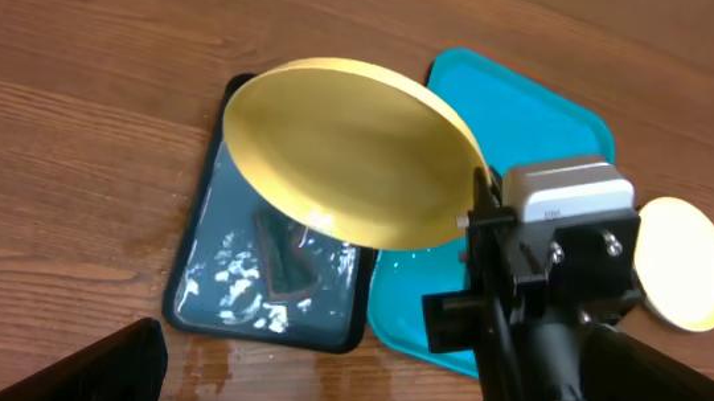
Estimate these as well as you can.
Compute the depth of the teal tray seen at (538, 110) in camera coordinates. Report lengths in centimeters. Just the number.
62
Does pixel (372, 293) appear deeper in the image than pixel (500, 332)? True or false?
True
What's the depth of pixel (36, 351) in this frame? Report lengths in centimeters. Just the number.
38
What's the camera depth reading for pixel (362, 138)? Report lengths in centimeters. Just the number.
29
